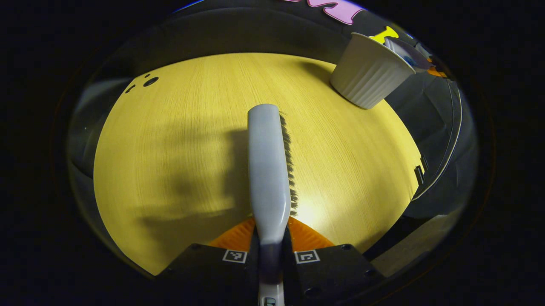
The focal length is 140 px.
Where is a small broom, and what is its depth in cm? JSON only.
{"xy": [268, 170], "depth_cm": 11.9}
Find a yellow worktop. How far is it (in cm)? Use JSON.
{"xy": [179, 140], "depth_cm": 18.4}
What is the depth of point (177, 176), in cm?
16.2
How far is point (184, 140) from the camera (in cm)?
18.6
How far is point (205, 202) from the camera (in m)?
0.157
